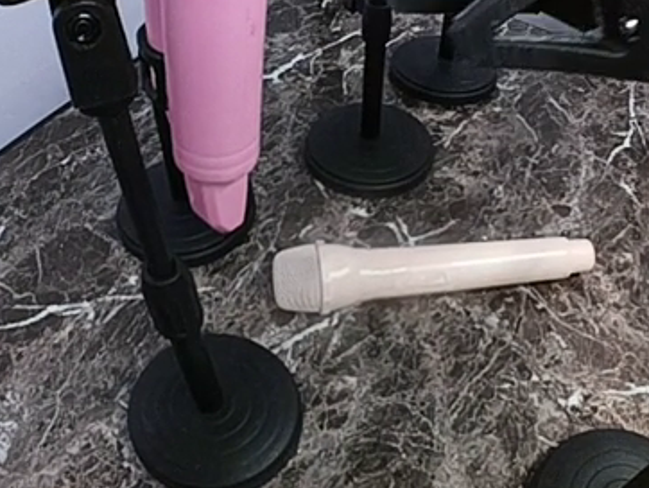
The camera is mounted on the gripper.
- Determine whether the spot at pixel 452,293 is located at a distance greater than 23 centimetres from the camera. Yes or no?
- Yes
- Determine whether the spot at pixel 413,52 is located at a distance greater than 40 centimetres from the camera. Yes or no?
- Yes
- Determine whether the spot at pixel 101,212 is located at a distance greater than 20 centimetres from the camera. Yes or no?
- Yes
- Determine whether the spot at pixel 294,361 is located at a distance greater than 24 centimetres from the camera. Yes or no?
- Yes
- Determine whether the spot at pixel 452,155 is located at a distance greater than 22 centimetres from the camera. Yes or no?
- Yes
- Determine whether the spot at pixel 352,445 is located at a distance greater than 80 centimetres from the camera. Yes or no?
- No
